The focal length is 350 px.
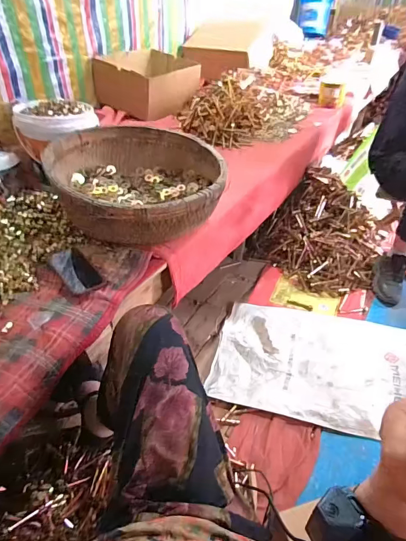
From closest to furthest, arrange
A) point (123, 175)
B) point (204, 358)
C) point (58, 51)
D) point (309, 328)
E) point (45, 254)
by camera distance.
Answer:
1. point (45, 254)
2. point (123, 175)
3. point (204, 358)
4. point (309, 328)
5. point (58, 51)

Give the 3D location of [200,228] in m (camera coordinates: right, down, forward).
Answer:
(-0.003, -0.095, 0.941)

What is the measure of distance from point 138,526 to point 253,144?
1.406 m

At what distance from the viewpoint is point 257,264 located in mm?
1612

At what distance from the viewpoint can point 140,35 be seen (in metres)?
1.940

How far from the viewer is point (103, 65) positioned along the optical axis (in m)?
1.701

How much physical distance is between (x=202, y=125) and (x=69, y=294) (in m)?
1.001

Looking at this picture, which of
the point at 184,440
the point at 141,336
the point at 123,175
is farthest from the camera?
the point at 123,175

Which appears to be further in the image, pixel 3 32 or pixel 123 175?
pixel 3 32

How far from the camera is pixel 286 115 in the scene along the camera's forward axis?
5.714 feet

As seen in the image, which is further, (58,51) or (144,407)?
(58,51)

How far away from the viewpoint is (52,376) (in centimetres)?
63.9

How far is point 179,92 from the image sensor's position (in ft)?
5.870

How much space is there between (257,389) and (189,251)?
1.605 feet

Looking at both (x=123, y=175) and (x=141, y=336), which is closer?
(x=141, y=336)

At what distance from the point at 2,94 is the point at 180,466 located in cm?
150.5

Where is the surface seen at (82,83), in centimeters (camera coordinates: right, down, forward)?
(-51.5, -77.8, 175.2)

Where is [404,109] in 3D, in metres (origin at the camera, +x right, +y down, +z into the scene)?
(0.758, -0.576, 1.414)

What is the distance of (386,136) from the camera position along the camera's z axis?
1.483m

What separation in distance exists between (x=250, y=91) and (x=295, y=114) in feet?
0.832

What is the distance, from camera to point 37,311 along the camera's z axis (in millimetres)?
734

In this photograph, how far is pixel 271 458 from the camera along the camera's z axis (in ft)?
2.900

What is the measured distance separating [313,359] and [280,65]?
1.958 meters
